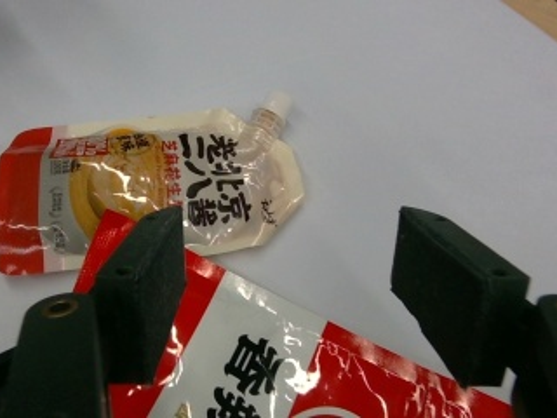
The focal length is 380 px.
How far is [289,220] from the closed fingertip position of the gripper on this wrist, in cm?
10.6

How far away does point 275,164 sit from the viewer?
8.83 inches

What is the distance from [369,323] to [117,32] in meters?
0.257

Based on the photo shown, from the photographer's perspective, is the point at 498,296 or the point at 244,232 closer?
the point at 498,296

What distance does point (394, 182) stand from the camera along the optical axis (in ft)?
0.788

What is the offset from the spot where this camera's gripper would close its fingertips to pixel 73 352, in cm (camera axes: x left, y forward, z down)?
(3.2, -5.9, 1.5)

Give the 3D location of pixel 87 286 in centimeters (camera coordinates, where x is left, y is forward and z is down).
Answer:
(8.9, 17.1, 3.6)

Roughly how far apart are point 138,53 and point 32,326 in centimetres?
24.6

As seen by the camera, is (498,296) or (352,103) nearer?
(498,296)

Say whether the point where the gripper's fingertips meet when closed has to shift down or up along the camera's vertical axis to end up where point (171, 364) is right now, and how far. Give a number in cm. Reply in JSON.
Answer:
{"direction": "down", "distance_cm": 6.2}

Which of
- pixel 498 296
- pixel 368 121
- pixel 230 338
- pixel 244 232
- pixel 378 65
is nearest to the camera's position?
pixel 498 296

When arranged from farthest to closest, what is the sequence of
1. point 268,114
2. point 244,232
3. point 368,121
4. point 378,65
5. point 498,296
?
point 378,65, point 368,121, point 268,114, point 244,232, point 498,296

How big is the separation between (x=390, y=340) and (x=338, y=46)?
0.694ft

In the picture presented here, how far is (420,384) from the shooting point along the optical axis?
18.4 centimetres

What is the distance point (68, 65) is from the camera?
246 millimetres

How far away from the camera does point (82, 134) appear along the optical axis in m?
0.213

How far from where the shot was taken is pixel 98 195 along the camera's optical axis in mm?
190

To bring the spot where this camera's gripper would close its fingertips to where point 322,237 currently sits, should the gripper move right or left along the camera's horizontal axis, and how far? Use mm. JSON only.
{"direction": "right", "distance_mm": 23}

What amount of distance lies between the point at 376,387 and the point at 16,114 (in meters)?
0.258

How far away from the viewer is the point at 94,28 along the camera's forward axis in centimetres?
26.4

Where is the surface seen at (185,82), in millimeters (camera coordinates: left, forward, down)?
(63, 253, -86)

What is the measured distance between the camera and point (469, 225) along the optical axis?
0.766 ft

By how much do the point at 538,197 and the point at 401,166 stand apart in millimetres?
90

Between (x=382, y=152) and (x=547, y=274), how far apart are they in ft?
0.387

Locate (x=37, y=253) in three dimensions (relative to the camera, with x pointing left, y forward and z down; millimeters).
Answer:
(119, 179, 22)

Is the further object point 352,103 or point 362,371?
point 352,103

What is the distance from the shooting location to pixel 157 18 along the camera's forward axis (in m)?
0.277
